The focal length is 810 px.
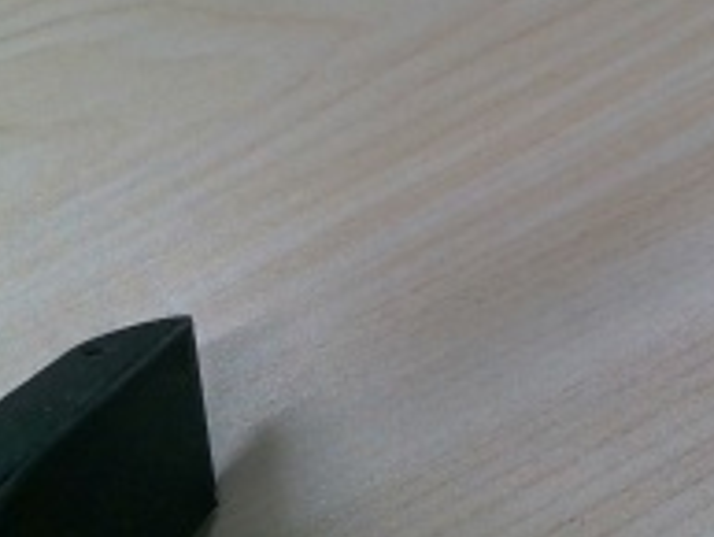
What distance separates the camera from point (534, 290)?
12.8 cm

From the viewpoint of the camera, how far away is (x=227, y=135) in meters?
0.153

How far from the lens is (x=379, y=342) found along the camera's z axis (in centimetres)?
12.8

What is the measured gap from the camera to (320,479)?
4.68 inches

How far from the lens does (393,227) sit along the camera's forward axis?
0.453 feet

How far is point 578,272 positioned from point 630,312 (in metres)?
0.011

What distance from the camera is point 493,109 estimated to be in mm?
147

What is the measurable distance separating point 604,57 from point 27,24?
0.113 meters

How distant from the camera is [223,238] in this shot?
0.467ft

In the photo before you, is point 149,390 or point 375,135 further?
point 375,135

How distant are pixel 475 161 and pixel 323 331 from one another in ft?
0.133

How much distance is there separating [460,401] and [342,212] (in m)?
0.040

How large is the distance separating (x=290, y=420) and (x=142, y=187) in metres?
0.053

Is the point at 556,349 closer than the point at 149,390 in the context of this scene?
No

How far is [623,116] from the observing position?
142 mm

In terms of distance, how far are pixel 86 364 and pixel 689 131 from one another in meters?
0.106

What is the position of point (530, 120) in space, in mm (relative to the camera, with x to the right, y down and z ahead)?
(32, -27, 145)

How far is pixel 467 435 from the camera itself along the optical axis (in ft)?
0.387

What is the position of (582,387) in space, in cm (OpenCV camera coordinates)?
(3.4, 1.8, 11.8)

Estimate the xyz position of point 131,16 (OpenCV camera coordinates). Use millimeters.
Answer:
(-43, -49, 172)

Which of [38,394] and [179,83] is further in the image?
[179,83]
